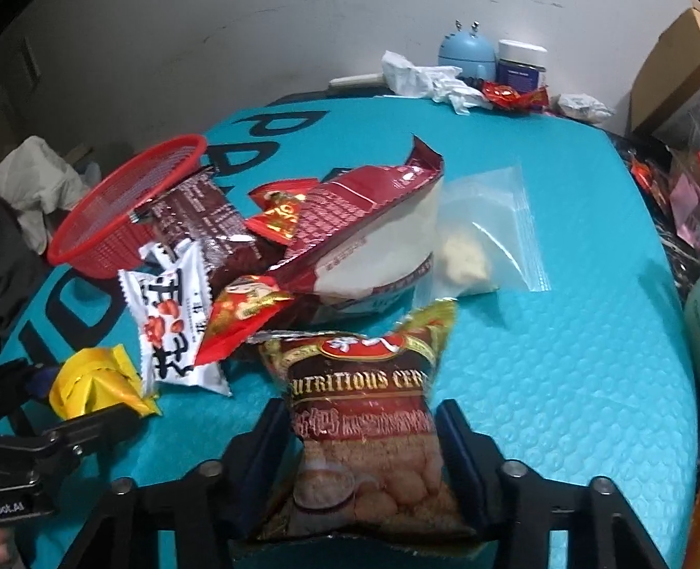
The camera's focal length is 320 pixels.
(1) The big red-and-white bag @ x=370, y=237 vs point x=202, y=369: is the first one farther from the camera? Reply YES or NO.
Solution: NO.
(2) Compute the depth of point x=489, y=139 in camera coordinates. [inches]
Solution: Approx. 10.8 inches.
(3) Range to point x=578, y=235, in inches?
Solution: Approx. 6.5 inches.
